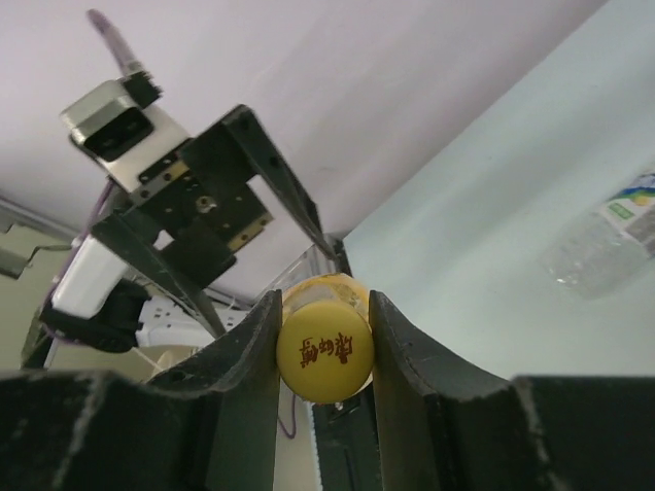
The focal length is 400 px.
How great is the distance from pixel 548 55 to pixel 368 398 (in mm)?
641

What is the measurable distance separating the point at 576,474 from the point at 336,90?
74.4 centimetres

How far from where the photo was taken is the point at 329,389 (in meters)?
0.114

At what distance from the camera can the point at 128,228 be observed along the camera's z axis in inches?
10.78

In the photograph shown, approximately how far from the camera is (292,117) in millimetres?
735

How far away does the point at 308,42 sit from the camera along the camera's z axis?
25.77 inches

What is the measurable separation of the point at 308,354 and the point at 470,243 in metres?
0.550

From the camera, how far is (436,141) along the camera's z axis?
809mm

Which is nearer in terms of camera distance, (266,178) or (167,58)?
(266,178)

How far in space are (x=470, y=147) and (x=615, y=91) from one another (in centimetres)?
22.1

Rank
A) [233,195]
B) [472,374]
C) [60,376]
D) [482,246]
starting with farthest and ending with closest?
1. [482,246]
2. [233,195]
3. [472,374]
4. [60,376]

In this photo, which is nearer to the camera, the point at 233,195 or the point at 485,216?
the point at 233,195

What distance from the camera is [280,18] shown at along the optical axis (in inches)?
24.59

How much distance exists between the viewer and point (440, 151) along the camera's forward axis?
2.521 ft

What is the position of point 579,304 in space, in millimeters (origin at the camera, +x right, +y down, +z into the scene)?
(292, 68, 458)

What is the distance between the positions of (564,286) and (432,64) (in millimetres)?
446

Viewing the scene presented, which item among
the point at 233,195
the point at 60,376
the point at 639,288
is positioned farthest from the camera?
the point at 639,288

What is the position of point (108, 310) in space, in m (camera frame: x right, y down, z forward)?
(-0.296, 0.088, 0.543)

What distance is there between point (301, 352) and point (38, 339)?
0.827 metres

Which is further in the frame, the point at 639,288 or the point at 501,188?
the point at 501,188

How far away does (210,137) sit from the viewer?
286mm

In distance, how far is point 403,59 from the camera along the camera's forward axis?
69.3cm

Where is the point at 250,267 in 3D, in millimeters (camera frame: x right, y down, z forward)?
(-184, 52, 969)
